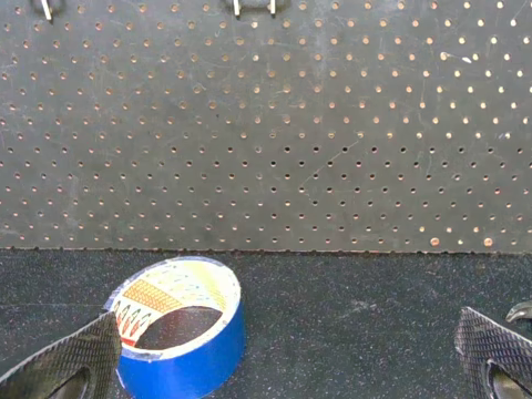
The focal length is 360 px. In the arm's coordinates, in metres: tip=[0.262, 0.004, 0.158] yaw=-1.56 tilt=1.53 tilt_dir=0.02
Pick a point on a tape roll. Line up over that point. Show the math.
Tape roll: at (183, 370)
Spot straight below the gripper: below the picture
Gap right in the picture ~ -0.065 m
Gap up in the picture ~ 0.064 m
Picture right, in the arm's axes = (cos(yaw), sin(yaw)) = (cos(-1.56), sin(-1.56)) = (0.011, -1.000)
Picture up, in the arm's axes = (-sin(yaw), cos(yaw)) = (1.000, 0.011)
Move = gap right * picture right + gap up * picture up = -0.065 * (0.011, -1.000) + 0.064 * (1.000, 0.011) = (0.063, 0.066) m
Target = tip + move = (0.262, 0.004) + (0.063, 0.066) = (0.325, 0.070) m
Distance to move = sqrt(0.063**2 + 0.066**2) = 0.091 m
Already lined up (within 0.02 m)? 0.091 >= 0.02, so no
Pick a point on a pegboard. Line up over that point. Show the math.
Pegboard: at (402, 125)
Spot straight below the gripper: below the picture
Gap right in the picture ~ 0.093 m
Gap up in the picture ~ 0.235 m
Picture right, in the arm's axes = (cos(yaw), sin(yaw)) = (cos(-1.56), sin(-1.56)) = (0.011, -1.000)
Picture up, in the arm's axes = (-sin(yaw), cos(yaw)) = (1.000, 0.011)
Move = gap right * picture right + gap up * picture up = 0.093 * (0.011, -1.000) + 0.235 * (1.000, 0.011) = (0.236, -0.090) m
Target = tip + move = (0.262, 0.004) + (0.236, -0.090) = (0.498, -0.086) m
Distance to move = sqrt(0.236**2 + (-0.090)**2) = 0.253 m
Already lined up (within 0.02 m)? 0.253 >= 0.02, so no
